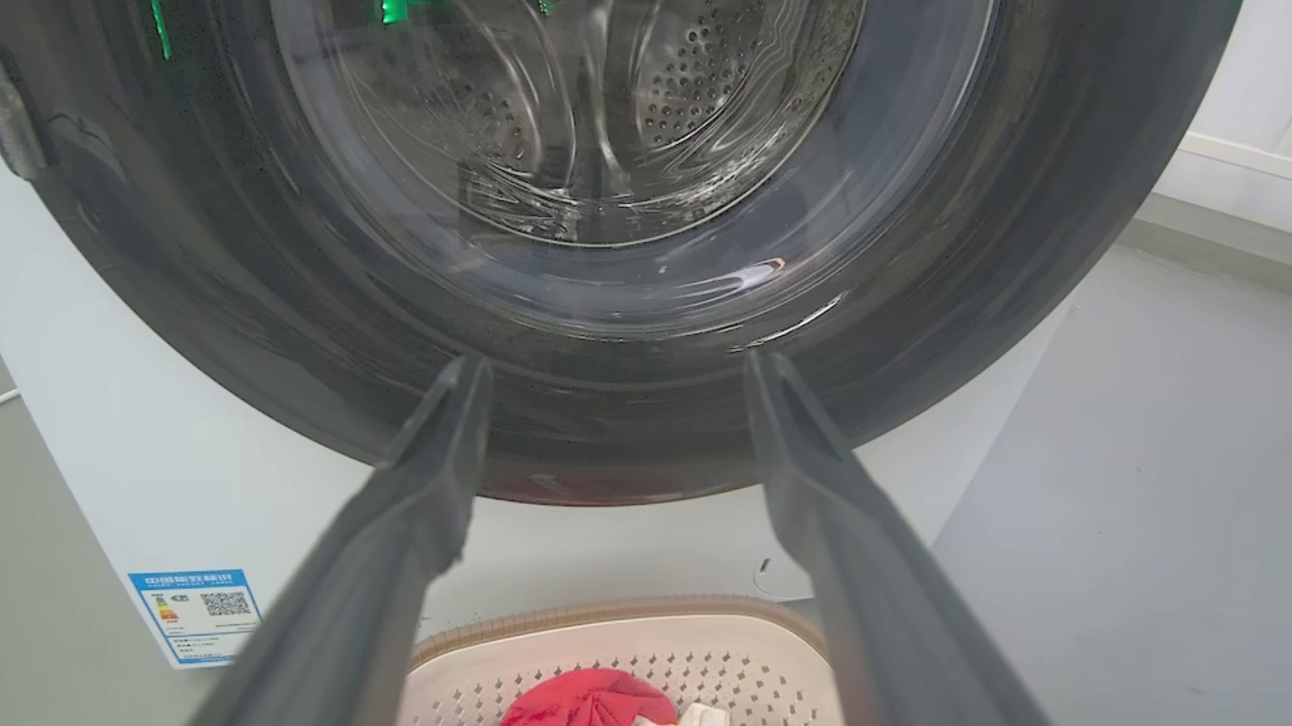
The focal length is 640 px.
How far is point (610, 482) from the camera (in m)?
0.361
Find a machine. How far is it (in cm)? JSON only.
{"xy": [143, 451], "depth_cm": 34.5}
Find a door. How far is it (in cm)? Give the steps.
Position in the image: (207, 308)
Edges: (34, 190), (1148, 190)
Size in pixels = 1148 - 34 = 1114 px
Actual size ≈ 48.0 cm
Distance from the camera = focal length × actual size / size in pixels = 640 × 48.0 / 1114 = 27.6 cm
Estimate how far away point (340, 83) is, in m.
0.278
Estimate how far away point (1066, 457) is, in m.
0.823
